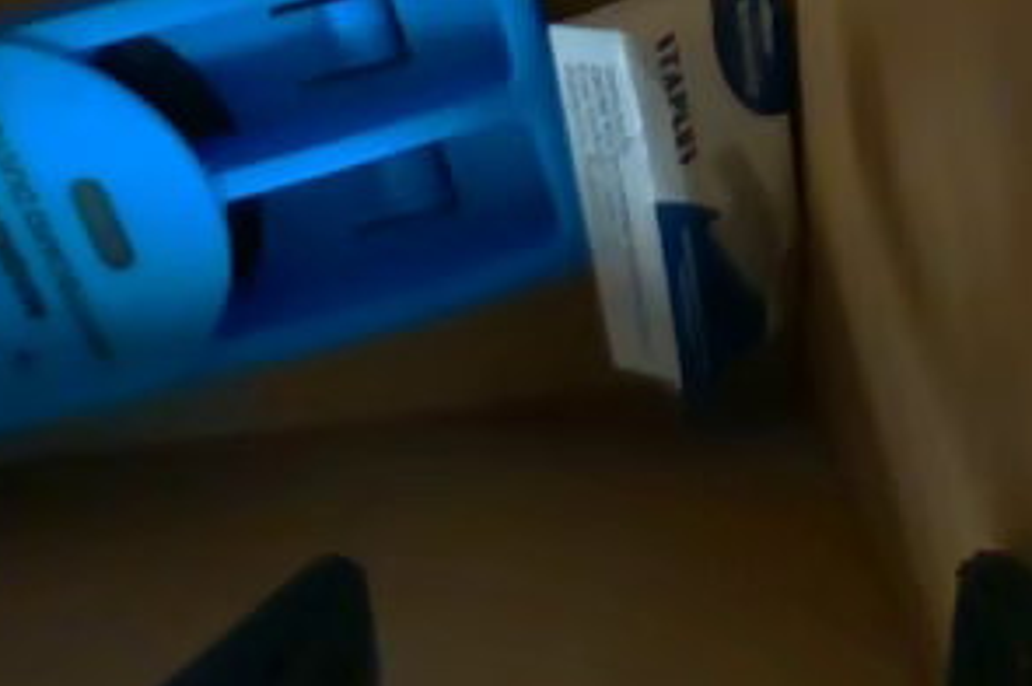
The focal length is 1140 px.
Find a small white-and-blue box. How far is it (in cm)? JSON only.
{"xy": [683, 176], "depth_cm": 14.9}
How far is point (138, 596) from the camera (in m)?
0.153
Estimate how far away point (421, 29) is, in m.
0.144
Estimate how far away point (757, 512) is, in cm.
16.0
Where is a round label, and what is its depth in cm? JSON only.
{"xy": [47, 208], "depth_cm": 14.2}
